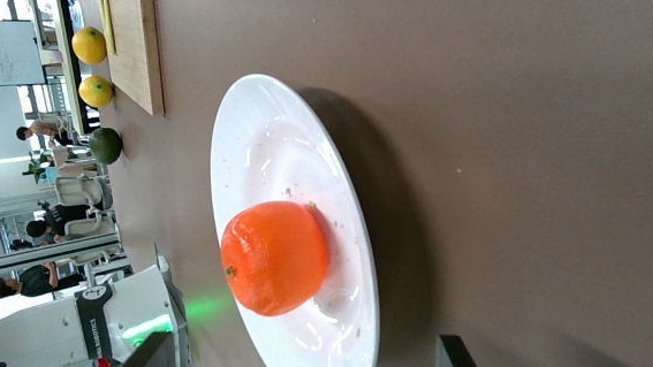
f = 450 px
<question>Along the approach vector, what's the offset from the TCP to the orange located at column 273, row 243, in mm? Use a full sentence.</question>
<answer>The forward distance from the fingertips along the gripper's axis to the orange located at column 273, row 243 is 100 mm.</answer>
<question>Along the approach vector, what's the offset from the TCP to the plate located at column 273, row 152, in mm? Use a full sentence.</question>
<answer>The forward distance from the fingertips along the gripper's axis to the plate located at column 273, row 152 is 153 mm.</answer>
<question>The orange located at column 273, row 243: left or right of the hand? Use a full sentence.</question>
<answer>The orange located at column 273, row 243 is positioned to the gripper's left.</answer>
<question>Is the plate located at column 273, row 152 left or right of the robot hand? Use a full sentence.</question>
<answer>Measured against the claw, the plate located at column 273, row 152 lies left.</answer>
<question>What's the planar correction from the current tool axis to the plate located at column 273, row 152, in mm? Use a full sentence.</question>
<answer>Aligning the claw with the plate located at column 273, row 152 in the tool frame takes 33 mm to the left and 63 mm up.</answer>
